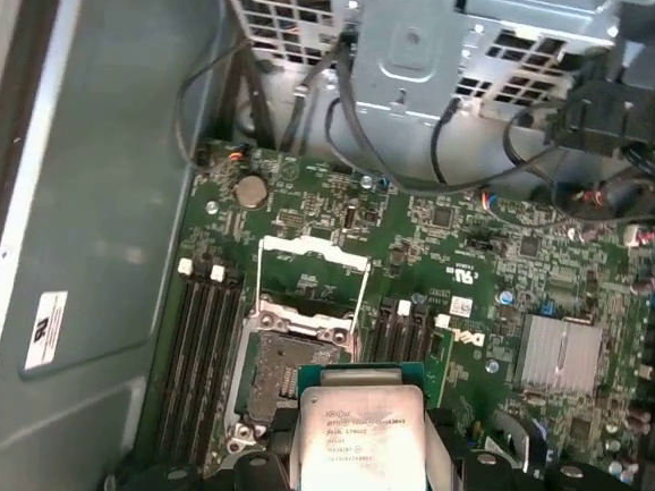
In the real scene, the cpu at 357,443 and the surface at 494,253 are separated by 173 mm, point to point.
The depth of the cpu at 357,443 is 154 mm.
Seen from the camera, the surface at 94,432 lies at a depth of 242 mm.
